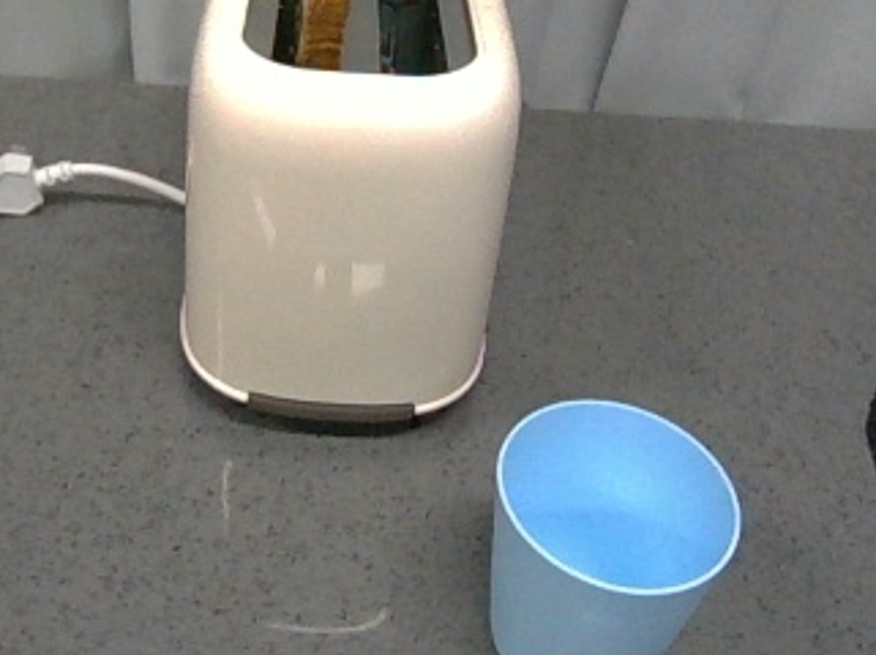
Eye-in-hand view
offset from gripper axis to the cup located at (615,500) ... 102 millimetres right / 230 millimetres down
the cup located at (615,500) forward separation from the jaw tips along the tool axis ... 207 millimetres
